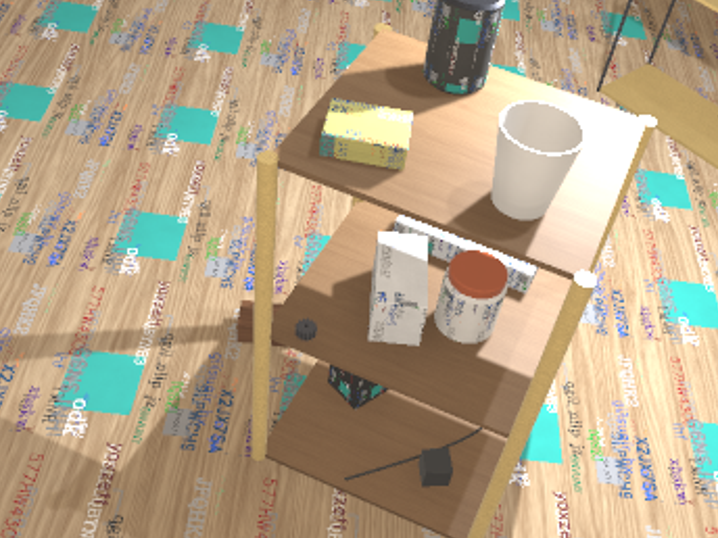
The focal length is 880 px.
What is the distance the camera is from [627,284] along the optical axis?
1.626 metres

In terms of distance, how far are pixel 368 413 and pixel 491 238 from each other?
1.868ft

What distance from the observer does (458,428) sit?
134.7 cm

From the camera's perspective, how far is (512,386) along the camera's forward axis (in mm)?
1071

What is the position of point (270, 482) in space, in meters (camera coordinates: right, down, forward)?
(-0.128, 0.308, 1.257)

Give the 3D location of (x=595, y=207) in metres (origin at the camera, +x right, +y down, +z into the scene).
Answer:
(0.243, -0.063, 0.903)

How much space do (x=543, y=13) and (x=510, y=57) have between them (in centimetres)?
25.2

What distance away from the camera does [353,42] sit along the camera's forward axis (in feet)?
6.902

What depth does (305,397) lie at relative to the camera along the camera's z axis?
4.462 feet

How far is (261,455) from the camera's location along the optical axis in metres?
1.273

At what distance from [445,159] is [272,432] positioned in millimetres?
564

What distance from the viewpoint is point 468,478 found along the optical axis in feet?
4.214

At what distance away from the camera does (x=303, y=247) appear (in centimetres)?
160.6

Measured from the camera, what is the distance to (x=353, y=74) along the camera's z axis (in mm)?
1024

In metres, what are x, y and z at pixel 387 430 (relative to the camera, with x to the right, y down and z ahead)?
(0.043, 0.247, 1.331)
